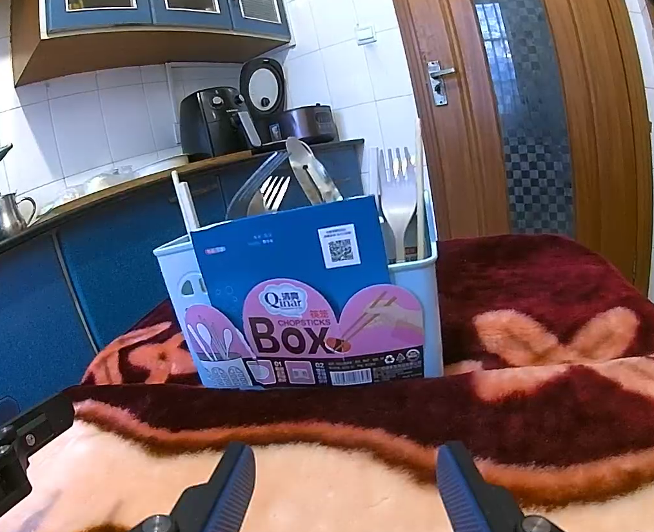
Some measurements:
How far off is point (147, 454) from whoever took this picture? Report lengths in cm. Answer: 21.2 centimeters
I'd like to know which is nearer the camera: point (22, 345) or point (393, 33). Answer: point (22, 345)
Checking: how far is point (127, 113) from my camera right now? Report lengths in cm. Answer: 126.9 centimeters
Compute the depth of point (601, 145) in camera coordinates. Report lengths in cm. Answer: 110.7 centimeters
Depth of point (625, 214) from the viewer? Report lengths in cm. Answer: 112.3 centimeters
So how far is point (393, 33) from point (22, 345)? Report lengths in cm. Answer: 155.6 centimeters
Looking at this photo, what's the depth of point (362, 334)? Report lengths in cm. Answer: 23.4 centimeters
